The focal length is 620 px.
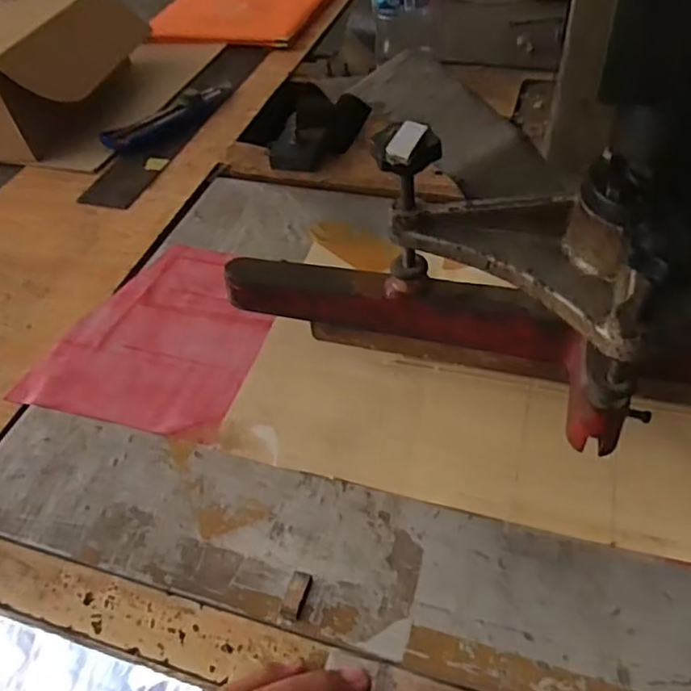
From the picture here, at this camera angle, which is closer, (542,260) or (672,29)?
(672,29)

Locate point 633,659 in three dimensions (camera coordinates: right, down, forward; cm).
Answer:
(14.5, 15.8, 31.2)

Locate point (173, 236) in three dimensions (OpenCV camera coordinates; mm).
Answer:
(-161, -102, 581)

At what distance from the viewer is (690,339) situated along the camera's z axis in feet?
1.010

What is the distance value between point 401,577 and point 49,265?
43.1 centimetres

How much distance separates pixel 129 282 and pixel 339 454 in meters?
0.263

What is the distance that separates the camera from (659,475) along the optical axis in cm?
37.8

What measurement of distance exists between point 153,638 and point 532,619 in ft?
0.671

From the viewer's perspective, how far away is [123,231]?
0.605m

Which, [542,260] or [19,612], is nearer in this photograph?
[542,260]

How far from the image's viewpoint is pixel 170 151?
27.55 inches

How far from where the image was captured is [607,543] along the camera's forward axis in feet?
1.154

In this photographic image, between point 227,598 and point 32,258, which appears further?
point 32,258

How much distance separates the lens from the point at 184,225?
0.592m

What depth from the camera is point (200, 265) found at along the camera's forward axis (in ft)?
1.817

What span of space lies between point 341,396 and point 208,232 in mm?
241

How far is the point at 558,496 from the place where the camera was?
374mm

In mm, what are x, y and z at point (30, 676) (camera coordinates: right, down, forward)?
(-597, 626, 1175)

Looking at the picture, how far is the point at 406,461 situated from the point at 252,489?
0.100 metres

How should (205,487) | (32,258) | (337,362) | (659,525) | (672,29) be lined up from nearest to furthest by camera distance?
(672,29) < (659,525) < (205,487) < (337,362) < (32,258)

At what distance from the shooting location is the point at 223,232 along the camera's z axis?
584 millimetres

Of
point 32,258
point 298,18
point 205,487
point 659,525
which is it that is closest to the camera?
point 659,525

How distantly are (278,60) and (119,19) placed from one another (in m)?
0.205
